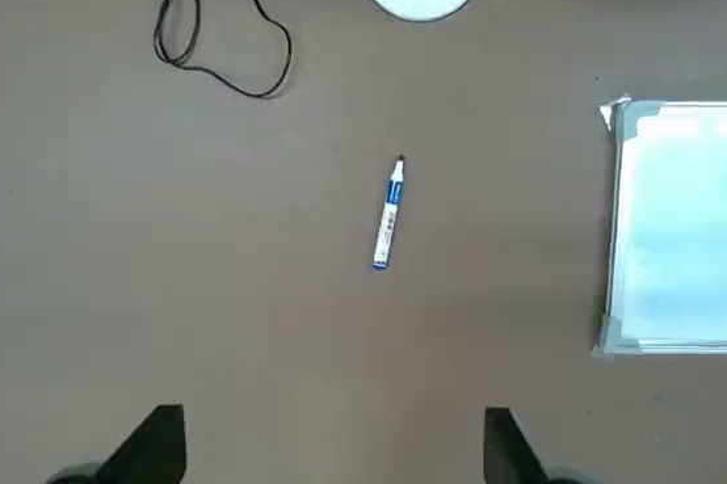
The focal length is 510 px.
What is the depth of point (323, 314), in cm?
63.3
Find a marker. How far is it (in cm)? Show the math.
Pixel: (395, 182)
Opposite edges: (378, 269), (401, 155)
Size in the image = √((401 - 378)² + (269 - 155)²) = 116 px
Physical size ≈ 13.8 cm
Depth = focal length · physical size / size in the image = 510 · 13.8 / 116 = 60.7 cm
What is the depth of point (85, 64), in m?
0.60
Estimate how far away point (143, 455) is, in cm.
11.4
